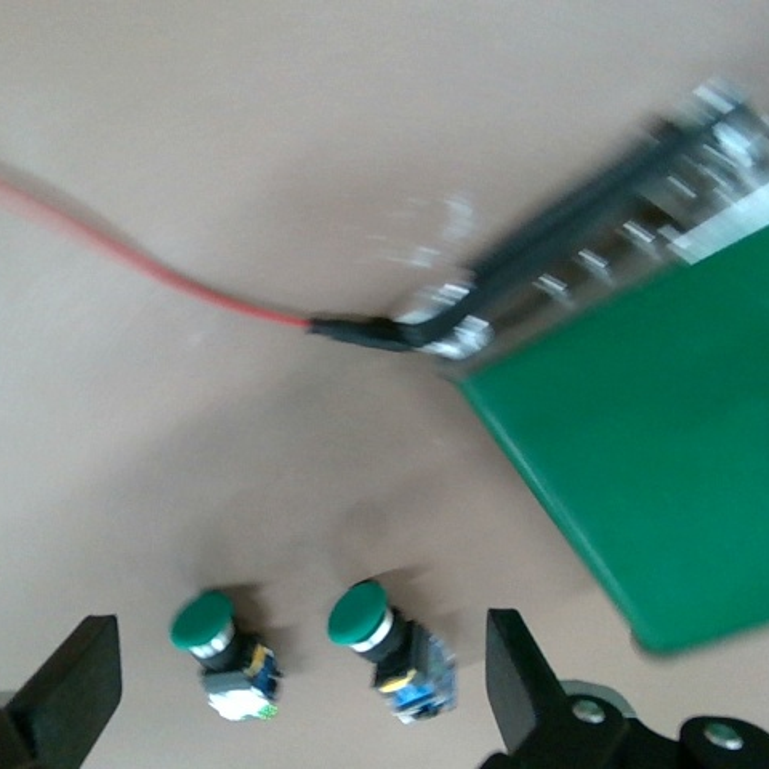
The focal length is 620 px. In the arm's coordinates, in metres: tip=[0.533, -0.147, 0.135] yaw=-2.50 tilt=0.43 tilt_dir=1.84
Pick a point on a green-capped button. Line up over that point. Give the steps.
Green-capped button: pixel (358, 616)
Going straight down, the gripper lands at: (374, 379)
Gap right in the picture ≈ -0.005 m
Gap up in the picture ≈ -0.129 m
Picture right, in the arm's axes = (cos(yaw), sin(yaw)) = (cos(-2.50), sin(-2.50)) = (-0.801, -0.598)
Picture up, in the arm's axes = (-sin(yaw), cos(yaw)) = (0.598, -0.801)
Move = gap right × picture right + gap up × picture up = -0.005 × (-0.801, -0.598) + (-0.129) × (0.598, -0.801) = (-0.073, 0.106) m
New position = tip + move = (0.533, -0.147) + (-0.073, 0.106) = (0.460, -0.041) m
Length of the move = √((-0.073)² + 0.106²) = 0.129 m
Already lined up (within 0.02 m)? 0.129 ≥ 0.02, so no
